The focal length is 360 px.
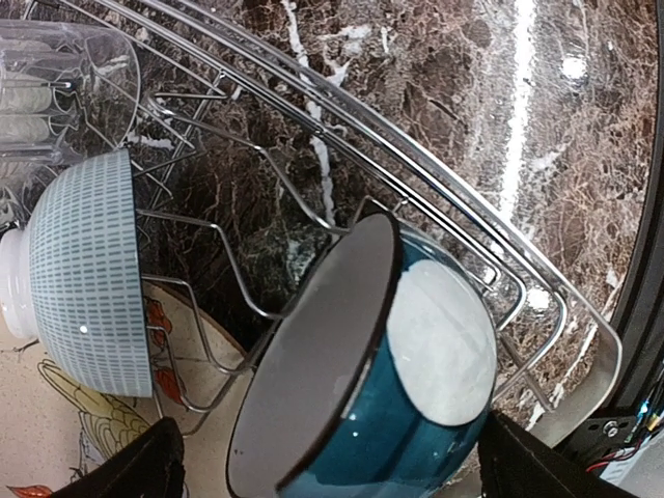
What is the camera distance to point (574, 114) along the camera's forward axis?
0.510ft

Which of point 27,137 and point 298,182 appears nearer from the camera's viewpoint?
point 27,137

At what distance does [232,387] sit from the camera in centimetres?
18.9

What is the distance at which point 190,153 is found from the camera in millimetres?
197

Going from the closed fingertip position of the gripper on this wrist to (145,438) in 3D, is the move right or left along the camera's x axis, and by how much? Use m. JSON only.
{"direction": "left", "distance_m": 0.049}

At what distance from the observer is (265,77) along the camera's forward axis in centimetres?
17.8

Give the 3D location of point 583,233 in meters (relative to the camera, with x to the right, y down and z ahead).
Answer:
(0.155, -0.010, 0.173)

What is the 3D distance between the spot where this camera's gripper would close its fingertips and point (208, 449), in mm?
104

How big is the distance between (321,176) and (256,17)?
100mm

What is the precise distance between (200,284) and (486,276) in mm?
176

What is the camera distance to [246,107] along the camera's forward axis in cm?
18.5

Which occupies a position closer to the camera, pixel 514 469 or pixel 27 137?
pixel 514 469

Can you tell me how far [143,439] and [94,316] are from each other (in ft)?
0.15

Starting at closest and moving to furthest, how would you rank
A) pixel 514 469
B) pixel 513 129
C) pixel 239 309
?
pixel 514 469, pixel 513 129, pixel 239 309

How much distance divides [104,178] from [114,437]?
125mm

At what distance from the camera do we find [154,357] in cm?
18.2

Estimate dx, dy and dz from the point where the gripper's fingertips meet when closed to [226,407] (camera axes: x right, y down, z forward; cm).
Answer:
(-5.6, 3.3, 8.8)

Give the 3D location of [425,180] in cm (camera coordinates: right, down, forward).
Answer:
(5.4, -3.7, 18.1)

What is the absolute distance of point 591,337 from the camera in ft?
0.62

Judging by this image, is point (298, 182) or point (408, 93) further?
point (298, 182)

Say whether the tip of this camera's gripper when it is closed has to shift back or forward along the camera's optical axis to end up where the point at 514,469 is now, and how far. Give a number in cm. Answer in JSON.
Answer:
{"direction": "back", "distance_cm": 2.3}

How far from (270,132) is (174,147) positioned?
0.06m

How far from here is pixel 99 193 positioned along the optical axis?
0.343 ft

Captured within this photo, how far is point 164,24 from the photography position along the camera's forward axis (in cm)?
17.5

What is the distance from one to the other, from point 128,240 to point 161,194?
118 mm

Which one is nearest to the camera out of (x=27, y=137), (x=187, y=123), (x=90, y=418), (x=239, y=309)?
(x=27, y=137)

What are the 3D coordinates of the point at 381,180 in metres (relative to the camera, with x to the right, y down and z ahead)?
(0.031, -0.037, 0.185)
